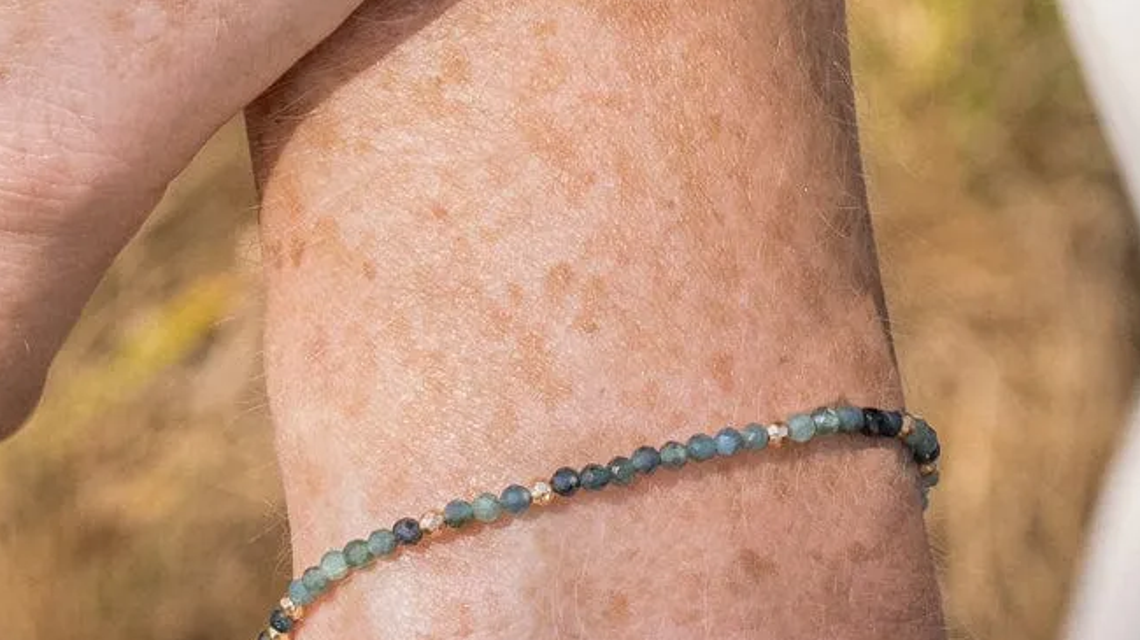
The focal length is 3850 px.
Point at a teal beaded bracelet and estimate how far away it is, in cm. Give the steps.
Pixel: (581, 484)
Endpoints: (260, 635), (928, 421)
Size in the image = √((928 - 260)² + (635 - 421)²) = 701 px
Physical size ≈ 5.9 cm
Depth = focal length · physical size / size in the image = 3850 · 5.9 / 701 = 32.4 cm
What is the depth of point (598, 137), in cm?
32.5
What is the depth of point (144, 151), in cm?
32.2
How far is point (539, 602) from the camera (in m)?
0.318
